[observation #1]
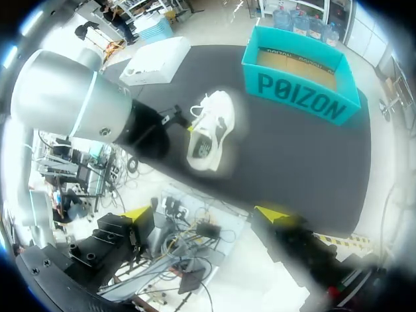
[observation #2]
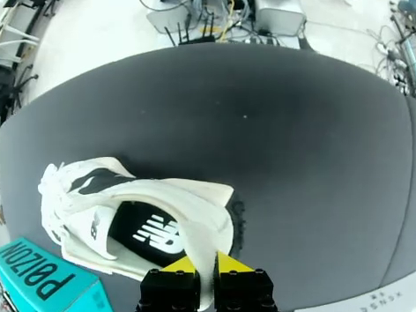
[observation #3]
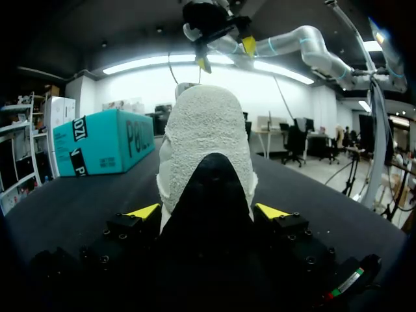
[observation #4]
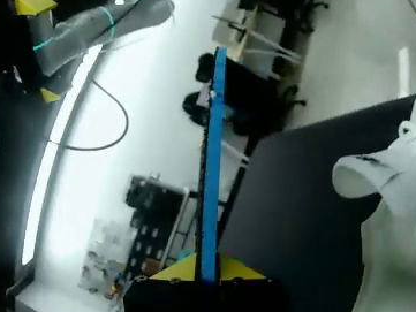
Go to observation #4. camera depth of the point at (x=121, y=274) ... 296.3 centimeters
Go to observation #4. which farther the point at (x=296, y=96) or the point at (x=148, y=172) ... the point at (x=148, y=172)
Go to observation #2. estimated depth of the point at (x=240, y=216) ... 22.2 centimeters
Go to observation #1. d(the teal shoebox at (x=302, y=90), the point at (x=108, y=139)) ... 49.0 centimeters
